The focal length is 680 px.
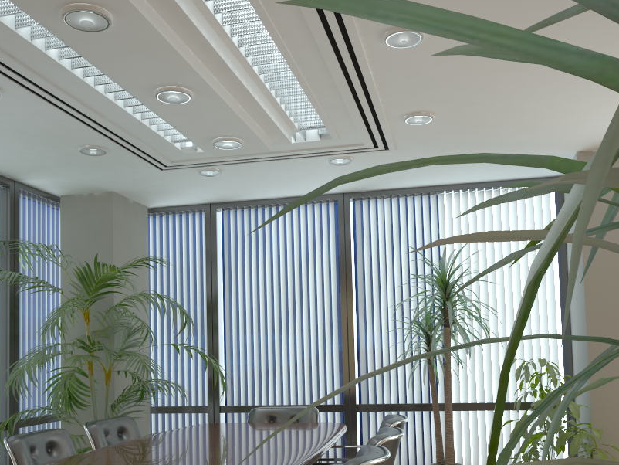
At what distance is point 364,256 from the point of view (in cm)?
738

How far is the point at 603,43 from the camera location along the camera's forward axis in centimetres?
403

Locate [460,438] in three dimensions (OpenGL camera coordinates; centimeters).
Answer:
(155, -211, -681)

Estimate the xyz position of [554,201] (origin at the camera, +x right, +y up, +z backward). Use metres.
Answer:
(2.52, 0.31, -7.07)

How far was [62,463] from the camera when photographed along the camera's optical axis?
3649mm

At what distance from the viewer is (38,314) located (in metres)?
6.94

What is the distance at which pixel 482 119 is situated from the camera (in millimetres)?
5233

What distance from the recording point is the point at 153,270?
792 centimetres

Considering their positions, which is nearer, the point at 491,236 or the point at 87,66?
the point at 491,236

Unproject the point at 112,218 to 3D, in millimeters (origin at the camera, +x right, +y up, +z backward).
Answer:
(-2016, 133, -7024)

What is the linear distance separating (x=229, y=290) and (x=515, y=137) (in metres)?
3.56

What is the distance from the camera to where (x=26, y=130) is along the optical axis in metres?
5.20

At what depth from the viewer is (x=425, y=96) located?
187 inches

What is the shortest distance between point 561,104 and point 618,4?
16.4 feet

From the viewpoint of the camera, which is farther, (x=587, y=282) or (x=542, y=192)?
(x=587, y=282)

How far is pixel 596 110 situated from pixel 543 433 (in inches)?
103

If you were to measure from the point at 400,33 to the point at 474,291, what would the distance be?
388 centimetres

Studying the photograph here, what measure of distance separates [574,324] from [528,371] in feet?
3.49

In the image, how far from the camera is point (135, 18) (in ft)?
10.6

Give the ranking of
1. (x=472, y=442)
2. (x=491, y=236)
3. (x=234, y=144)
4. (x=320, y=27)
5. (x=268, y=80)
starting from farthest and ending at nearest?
(x=472, y=442), (x=234, y=144), (x=268, y=80), (x=320, y=27), (x=491, y=236)

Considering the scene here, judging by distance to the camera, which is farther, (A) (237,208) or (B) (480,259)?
(A) (237,208)

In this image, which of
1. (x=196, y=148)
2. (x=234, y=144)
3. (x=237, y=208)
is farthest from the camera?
(x=237, y=208)

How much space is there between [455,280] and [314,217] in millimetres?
2034
